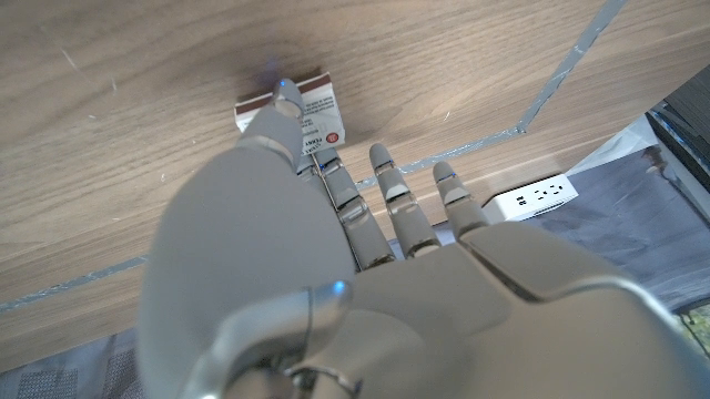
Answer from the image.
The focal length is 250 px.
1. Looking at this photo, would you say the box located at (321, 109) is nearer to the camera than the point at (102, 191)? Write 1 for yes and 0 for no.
1
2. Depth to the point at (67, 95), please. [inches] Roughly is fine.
About 4 in from the camera.
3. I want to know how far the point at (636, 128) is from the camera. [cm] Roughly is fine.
Looks like 43 cm.
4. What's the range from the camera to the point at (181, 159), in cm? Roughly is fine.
That's 16 cm.
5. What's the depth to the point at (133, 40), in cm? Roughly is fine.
Estimated at 10 cm.
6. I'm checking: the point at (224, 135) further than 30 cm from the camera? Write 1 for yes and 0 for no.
0
